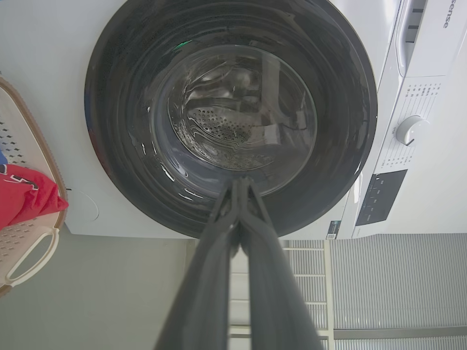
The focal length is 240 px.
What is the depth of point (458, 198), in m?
0.591
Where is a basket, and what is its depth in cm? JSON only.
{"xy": [2, 121], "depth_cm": 37.6}
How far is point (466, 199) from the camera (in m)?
0.591
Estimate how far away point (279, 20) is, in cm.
33.1
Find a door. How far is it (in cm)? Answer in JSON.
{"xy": [231, 106], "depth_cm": 46.5}
